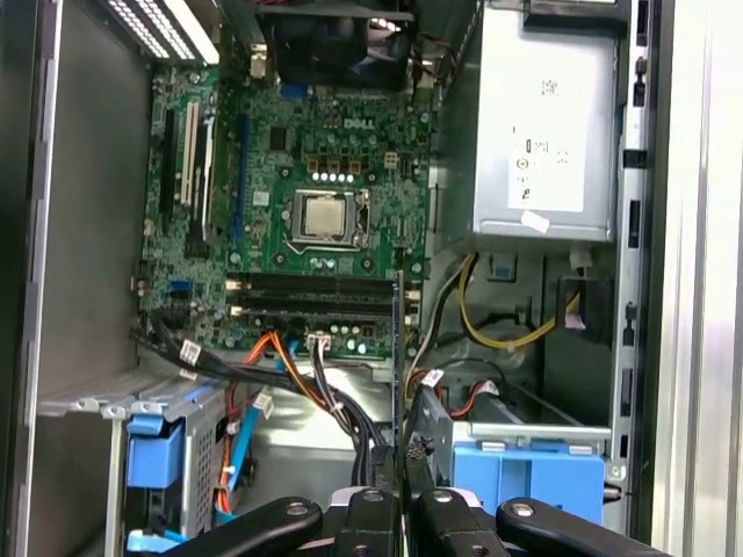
true width of the CPU socket at (x=329, y=219) = 2.6 in
range the motherboard at (x=287, y=209) to the CPU socket at (x=329, y=219) = 1.5 in
camera-to-motherboard at (x=287, y=209) distance = 15.6 in
